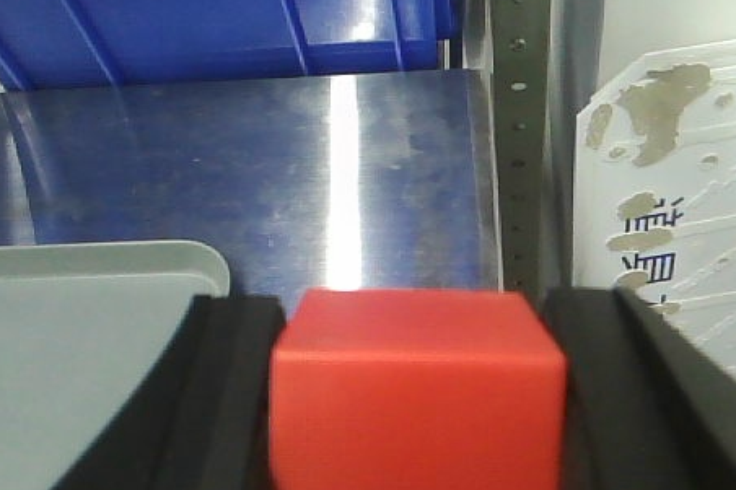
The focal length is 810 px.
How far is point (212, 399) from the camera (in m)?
0.09
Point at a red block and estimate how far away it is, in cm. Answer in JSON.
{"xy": [416, 401], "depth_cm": 8.9}
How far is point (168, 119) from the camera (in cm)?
53.5
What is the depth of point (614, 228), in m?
0.92
